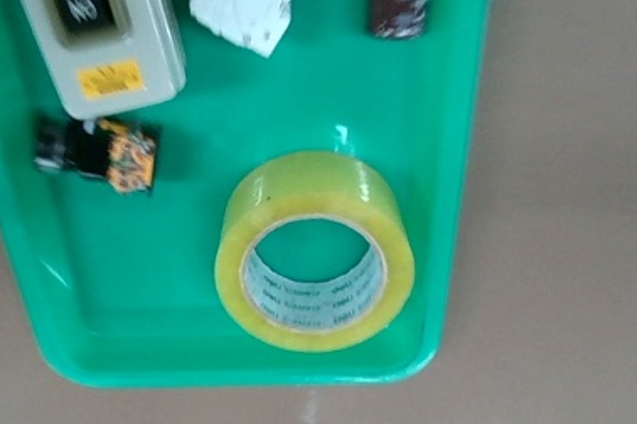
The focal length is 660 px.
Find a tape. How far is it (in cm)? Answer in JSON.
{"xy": [300, 315], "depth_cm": 40.2}
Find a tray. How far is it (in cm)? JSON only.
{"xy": [113, 271], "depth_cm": 43.4}
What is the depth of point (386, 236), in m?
0.350
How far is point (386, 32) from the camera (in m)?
0.306
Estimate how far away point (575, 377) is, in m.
0.461
